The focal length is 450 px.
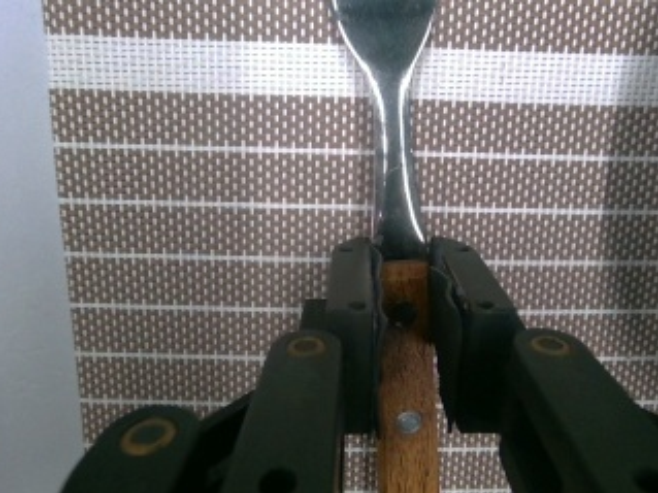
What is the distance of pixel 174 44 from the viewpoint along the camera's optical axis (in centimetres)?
10.0

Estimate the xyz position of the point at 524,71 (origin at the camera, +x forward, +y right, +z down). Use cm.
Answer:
(9.8, 4.4, -4.0)

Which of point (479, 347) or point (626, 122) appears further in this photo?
point (626, 122)

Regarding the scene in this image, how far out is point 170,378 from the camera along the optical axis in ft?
0.39

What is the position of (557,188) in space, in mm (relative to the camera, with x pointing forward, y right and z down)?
(103, 55, -14)

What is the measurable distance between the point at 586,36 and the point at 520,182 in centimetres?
3.5

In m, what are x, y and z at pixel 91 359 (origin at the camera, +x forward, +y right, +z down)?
(0.118, -0.060, 0.029)

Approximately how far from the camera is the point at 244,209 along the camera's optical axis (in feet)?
0.35

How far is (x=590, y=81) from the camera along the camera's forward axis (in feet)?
0.32

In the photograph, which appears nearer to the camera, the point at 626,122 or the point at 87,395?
the point at 626,122

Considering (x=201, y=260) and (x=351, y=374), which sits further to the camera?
(x=201, y=260)

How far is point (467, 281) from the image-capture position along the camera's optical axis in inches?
3.03

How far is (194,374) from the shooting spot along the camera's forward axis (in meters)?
0.12

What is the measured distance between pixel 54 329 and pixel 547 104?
0.13m

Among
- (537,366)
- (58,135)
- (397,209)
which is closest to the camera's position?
(537,366)

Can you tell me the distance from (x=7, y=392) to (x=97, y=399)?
0.075 ft

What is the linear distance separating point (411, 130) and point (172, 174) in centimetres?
5.6

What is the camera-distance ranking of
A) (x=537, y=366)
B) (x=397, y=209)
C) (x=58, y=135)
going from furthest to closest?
(x=58, y=135) > (x=397, y=209) > (x=537, y=366)

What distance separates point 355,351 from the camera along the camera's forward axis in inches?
2.90

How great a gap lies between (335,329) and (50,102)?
84mm

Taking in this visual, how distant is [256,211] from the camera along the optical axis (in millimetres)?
108

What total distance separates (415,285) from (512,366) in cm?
2.4

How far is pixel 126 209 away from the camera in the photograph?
0.11m
